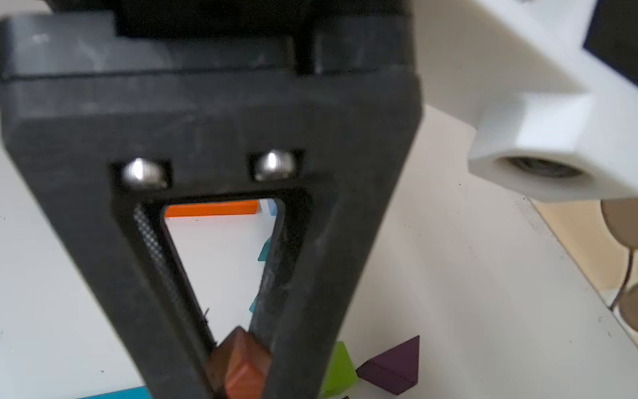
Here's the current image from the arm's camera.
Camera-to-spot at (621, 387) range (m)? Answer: 0.438 m
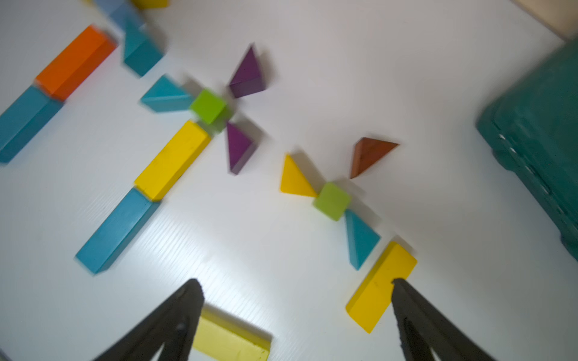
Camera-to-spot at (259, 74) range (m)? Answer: 0.231 m
